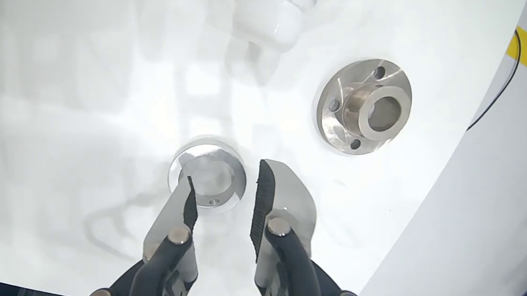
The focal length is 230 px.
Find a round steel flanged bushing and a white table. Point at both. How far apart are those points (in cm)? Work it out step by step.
Round steel flanged bushing: at (343, 117), depth ≈ 13.6 cm
White table: at (58, 61), depth ≈ 12.7 cm
Offset across the image ≈ 17.2 cm
Depth offset = 13.6 − 12.7 = 0.9 cm
Total distance = √(offset across the image² + depth offset²) = √(17.2² + 0.9²) = 17.2 cm
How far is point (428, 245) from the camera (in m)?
1.015
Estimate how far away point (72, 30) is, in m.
0.121
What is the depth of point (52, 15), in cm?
11.7
